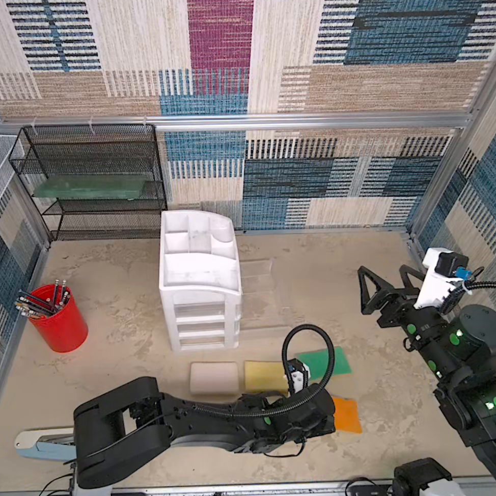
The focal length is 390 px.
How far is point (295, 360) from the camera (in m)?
0.78
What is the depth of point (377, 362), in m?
0.95
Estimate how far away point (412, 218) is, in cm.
124.2
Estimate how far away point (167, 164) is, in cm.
108.4
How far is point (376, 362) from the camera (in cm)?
95.0
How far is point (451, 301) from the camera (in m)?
0.56
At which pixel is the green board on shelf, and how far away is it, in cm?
(131, 189), 95.1 cm
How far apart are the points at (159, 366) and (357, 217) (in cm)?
78.1
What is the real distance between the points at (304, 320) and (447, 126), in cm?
62.9
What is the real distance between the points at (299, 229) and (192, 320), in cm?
58.4
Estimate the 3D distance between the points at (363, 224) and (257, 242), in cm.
36.3
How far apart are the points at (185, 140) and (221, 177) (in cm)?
15.9
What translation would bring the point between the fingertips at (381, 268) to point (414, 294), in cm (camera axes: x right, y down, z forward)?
1.0, 3.9, -9.3
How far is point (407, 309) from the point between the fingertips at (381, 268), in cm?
10.3
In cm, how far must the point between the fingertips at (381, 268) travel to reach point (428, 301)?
10.4
